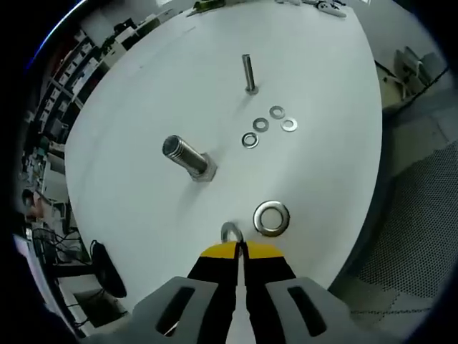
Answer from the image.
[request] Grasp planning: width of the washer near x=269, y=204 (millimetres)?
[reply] 37 mm
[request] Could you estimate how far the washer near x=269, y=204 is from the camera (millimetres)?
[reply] 152 mm
